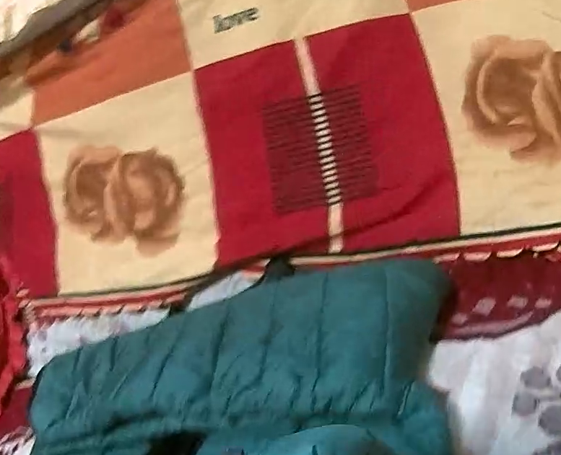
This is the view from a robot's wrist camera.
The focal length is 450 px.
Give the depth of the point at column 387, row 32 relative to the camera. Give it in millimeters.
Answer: 472
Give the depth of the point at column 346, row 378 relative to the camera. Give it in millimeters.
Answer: 291
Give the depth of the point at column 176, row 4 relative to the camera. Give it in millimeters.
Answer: 518
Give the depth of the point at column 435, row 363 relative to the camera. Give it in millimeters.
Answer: 344
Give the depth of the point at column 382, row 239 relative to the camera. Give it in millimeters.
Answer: 476
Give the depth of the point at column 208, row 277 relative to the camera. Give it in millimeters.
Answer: 524
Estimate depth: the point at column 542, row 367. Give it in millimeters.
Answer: 297
